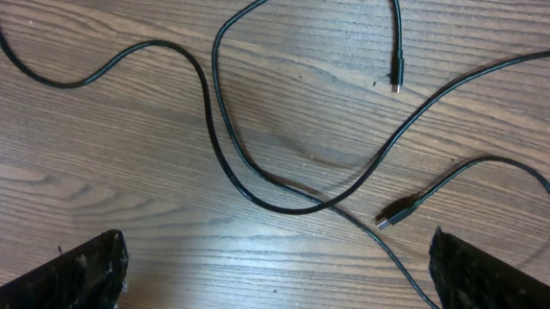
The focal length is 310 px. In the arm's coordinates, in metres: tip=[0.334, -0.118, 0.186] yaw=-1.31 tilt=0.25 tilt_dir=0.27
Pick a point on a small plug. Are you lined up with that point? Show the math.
Small plug: at (403, 206)
Where the gripper would land: (281, 131)
Error right in the picture ≈ 0.114 m
Error up in the picture ≈ -0.069 m
Picture right, in the arm's axes = (cos(yaw), sin(yaw)) = (cos(-1.31), sin(-1.31)) = (0.258, -0.966)
Picture up, in the arm's axes = (-sin(yaw), cos(yaw)) = (0.966, 0.258)
Move = error right × picture right + error up × picture up = 0.114 × (0.258, -0.966) + (-0.069) × (0.966, 0.258) = (-0.037, -0.128) m
Target = tip + move = (0.334, -0.118) + (-0.037, -0.128) = (0.297, -0.246) m
Distance to move = √((-0.037)² + (-0.128)²) = 0.133 m
Lined up (within 0.02 m)? 0.133 ≥ 0.02, so no
